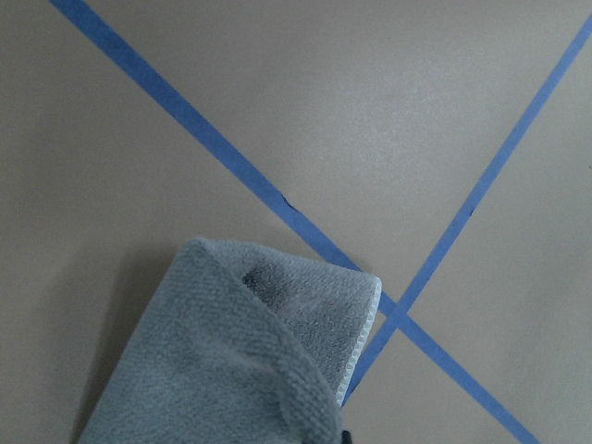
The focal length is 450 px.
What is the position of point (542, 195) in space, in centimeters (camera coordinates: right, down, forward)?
(15.5, -2.0, 33.7)

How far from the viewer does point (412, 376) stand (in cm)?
29.5

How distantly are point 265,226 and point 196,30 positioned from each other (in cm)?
10.3

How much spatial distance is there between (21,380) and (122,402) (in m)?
0.047

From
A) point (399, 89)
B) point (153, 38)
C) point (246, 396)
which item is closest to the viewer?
point (246, 396)

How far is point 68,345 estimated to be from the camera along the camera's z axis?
0.672 ft

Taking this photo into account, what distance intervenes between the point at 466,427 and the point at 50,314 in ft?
0.895

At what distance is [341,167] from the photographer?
0.262 m

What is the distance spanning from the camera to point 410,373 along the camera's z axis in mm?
294

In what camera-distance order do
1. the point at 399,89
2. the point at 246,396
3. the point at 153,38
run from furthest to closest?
1. the point at 399,89
2. the point at 153,38
3. the point at 246,396

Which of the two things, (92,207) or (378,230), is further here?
(378,230)

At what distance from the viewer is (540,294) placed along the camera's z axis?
0.346 meters

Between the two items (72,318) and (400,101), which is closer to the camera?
(72,318)

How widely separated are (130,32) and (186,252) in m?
0.105

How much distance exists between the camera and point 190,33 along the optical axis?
22.0 cm

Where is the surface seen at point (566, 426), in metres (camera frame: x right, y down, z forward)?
(0.192, 0.170, 0.373)

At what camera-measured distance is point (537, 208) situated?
336 millimetres

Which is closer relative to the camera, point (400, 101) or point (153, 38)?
point (153, 38)

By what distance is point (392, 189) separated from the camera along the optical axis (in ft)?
0.911

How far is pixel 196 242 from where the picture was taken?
0.204 metres

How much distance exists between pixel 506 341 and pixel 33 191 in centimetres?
30.8

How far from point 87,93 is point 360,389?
0.218m

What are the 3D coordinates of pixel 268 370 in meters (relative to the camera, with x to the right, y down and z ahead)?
(-0.028, 0.062, 0.189)
